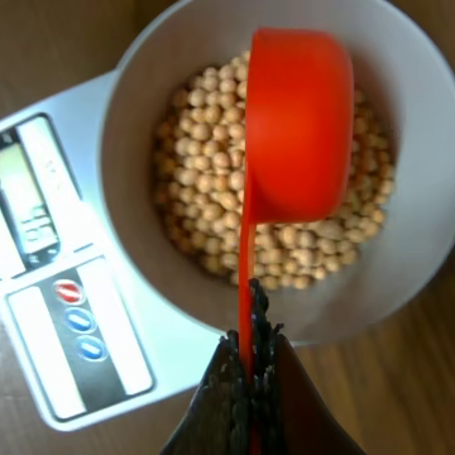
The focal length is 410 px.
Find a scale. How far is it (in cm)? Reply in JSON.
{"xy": [114, 351], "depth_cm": 19.2}
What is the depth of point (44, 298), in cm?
19.5
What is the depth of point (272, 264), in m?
0.16
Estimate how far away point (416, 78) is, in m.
0.14
